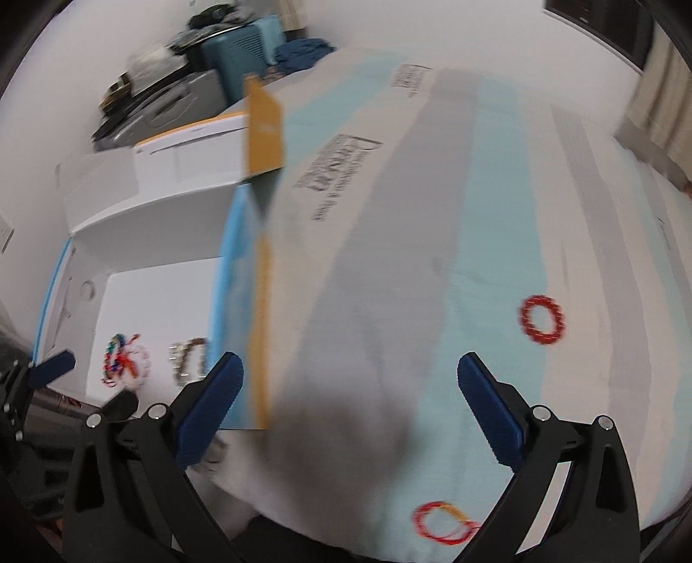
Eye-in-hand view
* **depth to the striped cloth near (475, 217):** 15.0 in
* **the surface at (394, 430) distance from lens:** 9.3 in
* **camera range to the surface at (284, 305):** 12.1 in
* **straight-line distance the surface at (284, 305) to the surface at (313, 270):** 2.2 in
